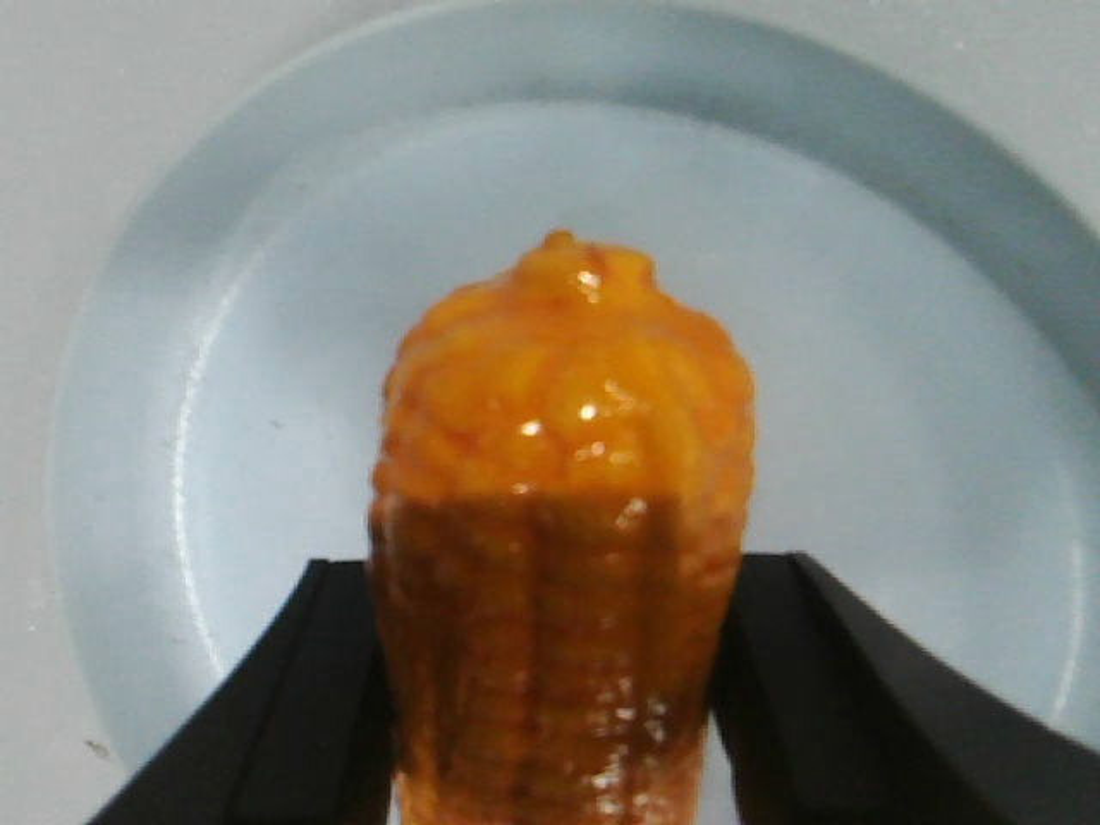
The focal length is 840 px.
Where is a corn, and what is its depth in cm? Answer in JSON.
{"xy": [566, 518], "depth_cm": 8.2}
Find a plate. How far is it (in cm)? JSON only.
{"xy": [894, 344], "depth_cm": 12.6}
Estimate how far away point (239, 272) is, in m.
0.15
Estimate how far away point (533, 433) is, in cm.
8.2
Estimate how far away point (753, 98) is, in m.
0.12
